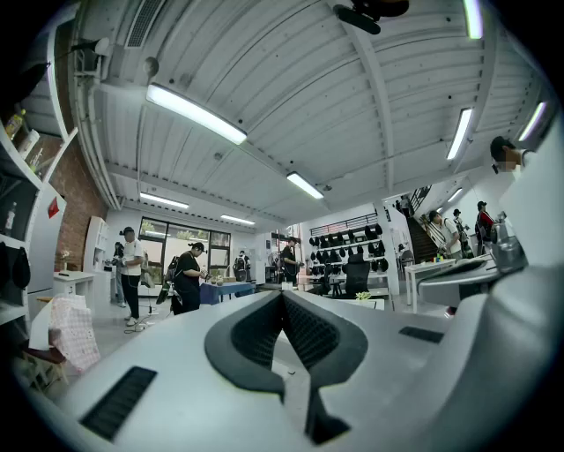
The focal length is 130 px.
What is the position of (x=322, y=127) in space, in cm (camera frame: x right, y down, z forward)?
(61.8, -145.1, 165.3)

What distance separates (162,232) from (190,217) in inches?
42.94

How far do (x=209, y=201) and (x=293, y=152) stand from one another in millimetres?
2391

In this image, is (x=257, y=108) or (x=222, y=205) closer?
(x=257, y=108)

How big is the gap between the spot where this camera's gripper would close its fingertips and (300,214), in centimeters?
508.3

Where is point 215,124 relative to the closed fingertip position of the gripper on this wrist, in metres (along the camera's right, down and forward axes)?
(-0.720, -1.170, 1.067)

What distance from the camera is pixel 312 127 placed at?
1.663 metres

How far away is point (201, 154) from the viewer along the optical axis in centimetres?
195.6

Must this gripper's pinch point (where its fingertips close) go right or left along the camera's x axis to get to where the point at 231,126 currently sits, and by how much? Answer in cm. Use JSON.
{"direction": "left", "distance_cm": 55.2}

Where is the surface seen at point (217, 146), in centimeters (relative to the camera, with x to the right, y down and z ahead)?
(-101.2, -128.9, 184.4)

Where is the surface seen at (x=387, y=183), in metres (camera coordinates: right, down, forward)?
(2.881, -1.154, 2.928)

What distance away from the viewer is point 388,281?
2628mm

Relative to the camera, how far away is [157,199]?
92.18 inches

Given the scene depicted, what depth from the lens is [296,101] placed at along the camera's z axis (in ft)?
4.239

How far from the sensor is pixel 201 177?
2539 mm

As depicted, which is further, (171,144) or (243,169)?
(243,169)

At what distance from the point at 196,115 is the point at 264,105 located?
82.3 cm

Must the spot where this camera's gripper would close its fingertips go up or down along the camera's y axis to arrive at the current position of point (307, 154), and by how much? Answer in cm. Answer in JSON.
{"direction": "up", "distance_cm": 133.3}

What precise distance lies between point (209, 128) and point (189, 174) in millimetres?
1585

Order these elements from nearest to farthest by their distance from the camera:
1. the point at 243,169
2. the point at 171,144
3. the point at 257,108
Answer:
the point at 257,108 → the point at 171,144 → the point at 243,169

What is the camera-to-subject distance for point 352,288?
6.850 ft

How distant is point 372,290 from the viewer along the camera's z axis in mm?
2930

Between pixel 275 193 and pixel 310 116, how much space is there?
2141 millimetres

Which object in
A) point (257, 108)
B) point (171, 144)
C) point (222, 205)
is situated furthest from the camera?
point (222, 205)

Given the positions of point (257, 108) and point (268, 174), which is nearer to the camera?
point (257, 108)

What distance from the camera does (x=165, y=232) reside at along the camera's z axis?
3.612 meters

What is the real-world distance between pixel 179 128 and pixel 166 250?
383.8 centimetres
